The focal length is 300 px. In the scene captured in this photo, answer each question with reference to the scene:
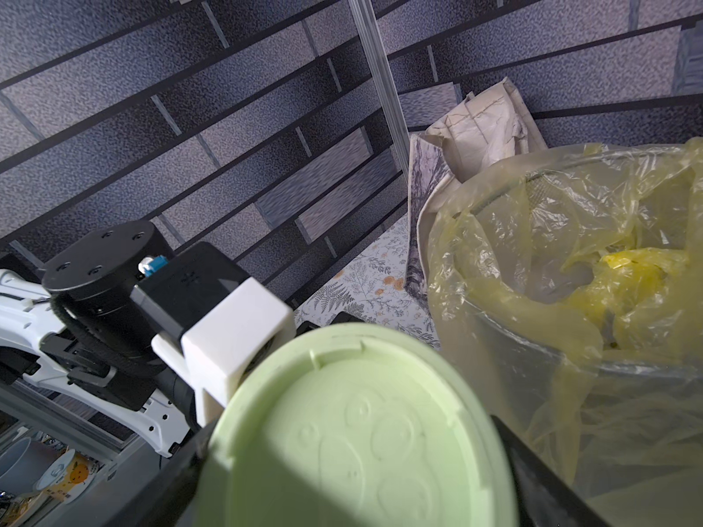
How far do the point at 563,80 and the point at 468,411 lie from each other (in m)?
0.654

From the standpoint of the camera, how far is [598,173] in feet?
0.940

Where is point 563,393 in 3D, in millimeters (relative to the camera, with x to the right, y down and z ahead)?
(123, 70, 171)

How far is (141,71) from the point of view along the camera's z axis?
0.533 m

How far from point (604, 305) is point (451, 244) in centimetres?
15.3

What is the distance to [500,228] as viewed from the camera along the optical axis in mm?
307

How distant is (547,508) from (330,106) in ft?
2.674

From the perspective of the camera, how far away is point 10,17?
1.431ft

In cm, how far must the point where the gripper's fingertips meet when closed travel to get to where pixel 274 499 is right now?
2.8

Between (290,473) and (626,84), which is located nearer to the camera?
(290,473)

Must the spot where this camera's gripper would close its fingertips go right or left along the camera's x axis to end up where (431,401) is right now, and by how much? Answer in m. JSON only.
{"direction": "right", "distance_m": 0.023}

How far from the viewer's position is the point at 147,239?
169 mm

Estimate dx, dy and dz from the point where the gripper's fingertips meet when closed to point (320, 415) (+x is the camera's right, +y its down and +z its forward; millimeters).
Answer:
(-9, -9, -8)

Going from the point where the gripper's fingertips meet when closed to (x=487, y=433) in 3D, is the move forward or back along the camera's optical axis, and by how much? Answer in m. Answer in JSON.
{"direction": "back", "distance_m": 0.018}

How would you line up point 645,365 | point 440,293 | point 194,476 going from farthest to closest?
point 440,293 > point 645,365 > point 194,476

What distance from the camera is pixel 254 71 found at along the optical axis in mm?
635

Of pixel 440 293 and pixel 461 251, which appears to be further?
pixel 461 251

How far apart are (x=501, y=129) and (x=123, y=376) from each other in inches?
24.16

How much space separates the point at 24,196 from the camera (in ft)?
1.618

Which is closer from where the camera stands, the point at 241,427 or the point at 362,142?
the point at 241,427

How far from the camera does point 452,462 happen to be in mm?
76

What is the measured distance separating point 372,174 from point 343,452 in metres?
0.859

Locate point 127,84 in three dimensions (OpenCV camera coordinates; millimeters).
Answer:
(-401, -299, 527)

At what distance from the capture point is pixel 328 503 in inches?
3.04

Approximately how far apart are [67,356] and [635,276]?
0.486 meters

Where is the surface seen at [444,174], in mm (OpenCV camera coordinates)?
(130, -116, 415)

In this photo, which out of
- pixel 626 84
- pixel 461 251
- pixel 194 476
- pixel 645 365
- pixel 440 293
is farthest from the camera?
pixel 626 84
